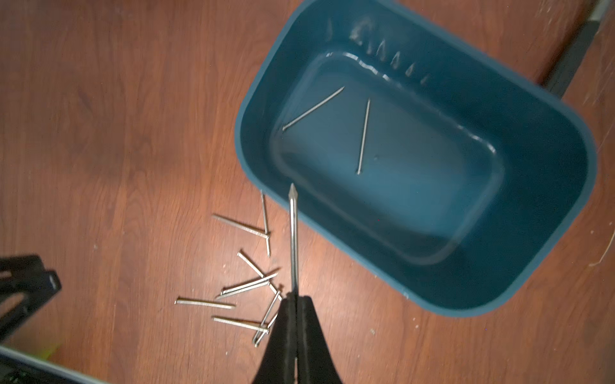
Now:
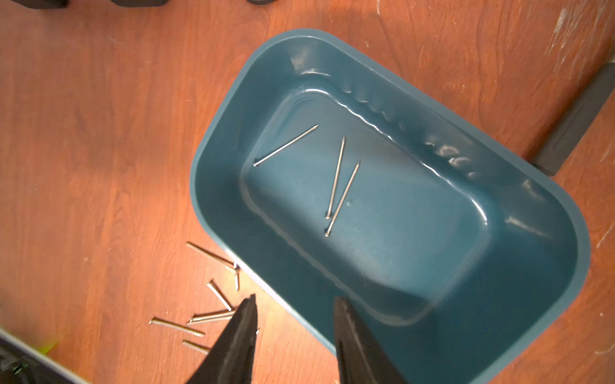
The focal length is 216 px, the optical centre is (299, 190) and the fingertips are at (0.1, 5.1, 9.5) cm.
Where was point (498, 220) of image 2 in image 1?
[510, 160]
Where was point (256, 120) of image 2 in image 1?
[286, 84]
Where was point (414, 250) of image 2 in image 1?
[436, 195]
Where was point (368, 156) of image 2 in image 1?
[391, 115]
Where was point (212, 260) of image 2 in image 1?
[241, 228]
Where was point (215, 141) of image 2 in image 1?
[256, 97]
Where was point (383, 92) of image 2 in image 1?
[416, 44]
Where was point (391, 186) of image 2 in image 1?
[411, 140]
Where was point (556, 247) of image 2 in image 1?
[564, 166]
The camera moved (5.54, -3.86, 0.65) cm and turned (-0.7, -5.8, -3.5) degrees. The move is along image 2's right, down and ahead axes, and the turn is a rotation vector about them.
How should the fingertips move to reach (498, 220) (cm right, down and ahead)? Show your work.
Match in image 1: (510, 160)
Lens distortion: small
Without the rotation = (510, 160) rotated by (0.7, 5.8, 3.5) degrees = (560, 169)
Parallax in x = 560 - 498 = 62 px
Pixels from centre = 560 - 299 = 261 px
Depth = (focal length * move right - pixels from centre * move ahead) / parallax = (216 * 5.54 - 261 * 0.65) / 62 = (1196.64 - 169.65) / 62 = 1026.99 / 62 = 16.6 cm
Right of the camera = (x - centre x) * depth / focal length = (498 - 299) * 16.6 / 216 = 15.3 cm
Down from the camera = (y - centre y) * depth / focal length = (220 - 190) * 16.6 / 216 = 2.3 cm
From the fingertips = (right, down, depth) - fingertips = (15.3, 2.3, 16.6) - (0.1, 5.1, 9.5) = (15.2, -2.8, 7.1) cm
Between the fingers? no
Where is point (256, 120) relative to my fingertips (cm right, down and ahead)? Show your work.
Match in image 1: (286, 84)
Lens distortion: small
Without the rotation = (286, 84) rotated by (0.7, 5.8, 3.5) degrees = (314, 81)
Parallax in x = 314 - 256 = 58 px
Pixels from centre = 314 - 299 = 15 px
Depth = (focal length * move right - pixels from centre * move ahead) / parallax = (216 * 5.54 - 15 * 0.65) / 58 = (1196.64 - 9.75) / 58 = 1186.89 / 58 = 20.5 cm
Right of the camera: about -4.1 cm
Down from the camera: about -6.1 cm
From the fingertips = (right, down, depth) - fingertips = (-4.1, -6.1, 20.5) - (0.1, 5.1, 9.5) = (-4.2, -11.2, 11.0) cm
Between the fingers? no
